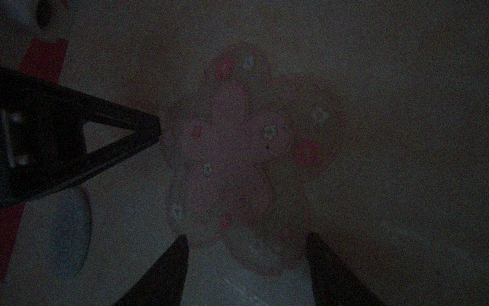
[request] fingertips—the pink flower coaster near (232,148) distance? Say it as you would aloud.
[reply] Six centimetres.
